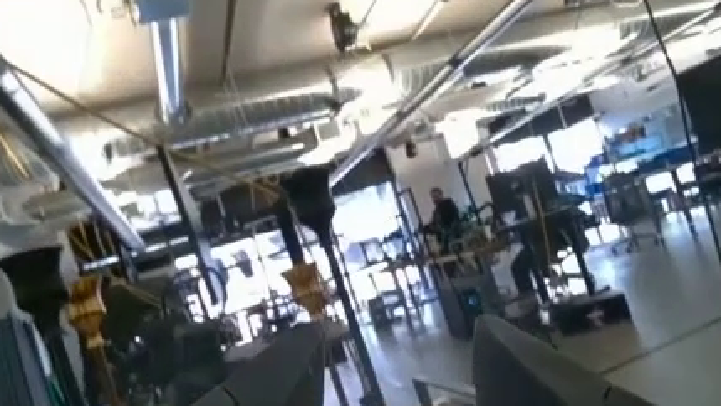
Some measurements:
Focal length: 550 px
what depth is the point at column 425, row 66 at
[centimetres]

Roughly 471 cm from the viewpoint.

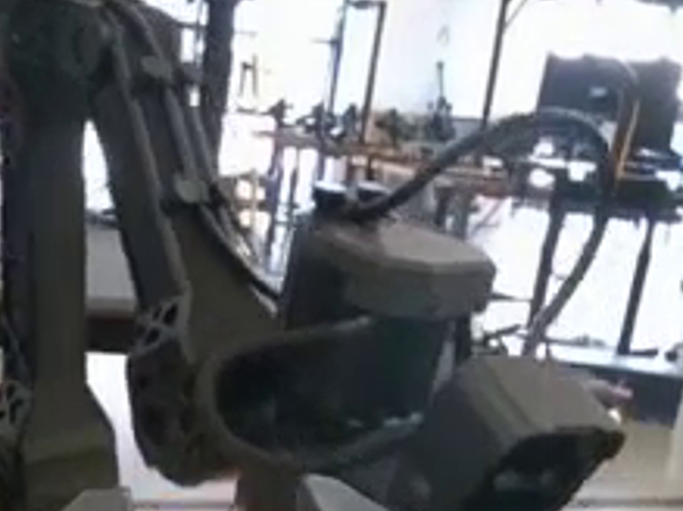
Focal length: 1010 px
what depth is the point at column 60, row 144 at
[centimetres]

Roughly 53 cm from the viewpoint.

